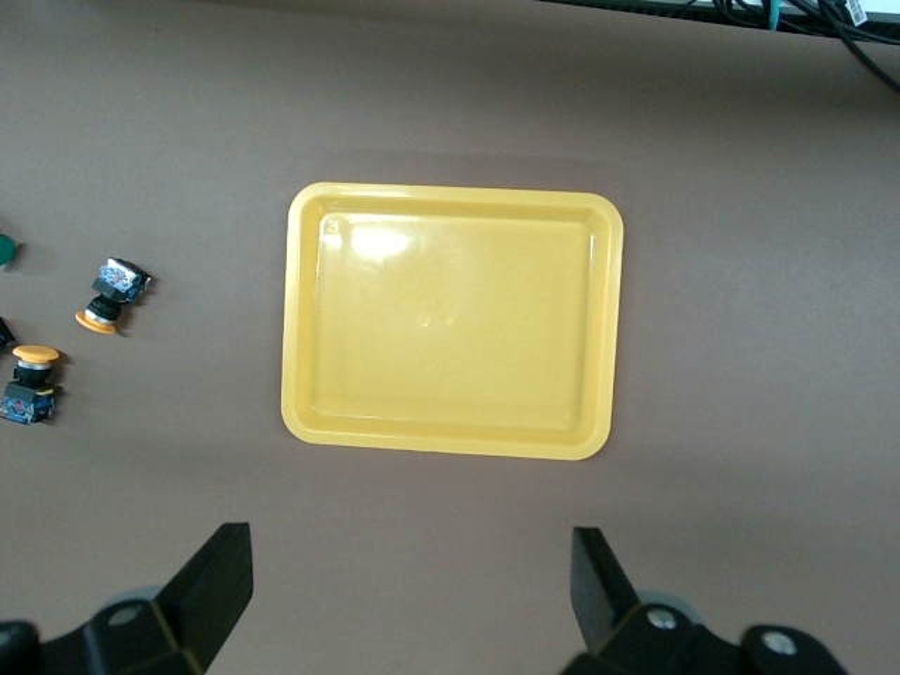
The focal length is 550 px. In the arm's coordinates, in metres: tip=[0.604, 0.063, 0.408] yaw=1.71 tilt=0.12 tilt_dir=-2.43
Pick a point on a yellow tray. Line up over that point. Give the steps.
Yellow tray: at (452, 312)
Spot straight below the gripper: (466, 390)
Error right in the picture: about -0.014 m
Error up in the picture: about 0.083 m
Picture right, in the arm's axes = (cos(yaw), sin(yaw)) = (cos(1.71), sin(1.71)) = (-0.139, 0.990)
Picture up, in the arm's axes = (-sin(yaw), cos(yaw)) = (-0.990, -0.139)
Move = error right * picture right + error up * picture up = -0.014 * (-0.139, 0.990) + 0.083 * (-0.990, -0.139) = (-0.080, -0.025) m
New position = tip + move = (0.604, 0.063) + (-0.080, -0.025) = (0.524, 0.038) m
Length of the move = sqrt((-0.080)^2 + (-0.025)^2) = 0.084 m
Lined up already (within 0.02 m)? 0.084 >= 0.02, so no
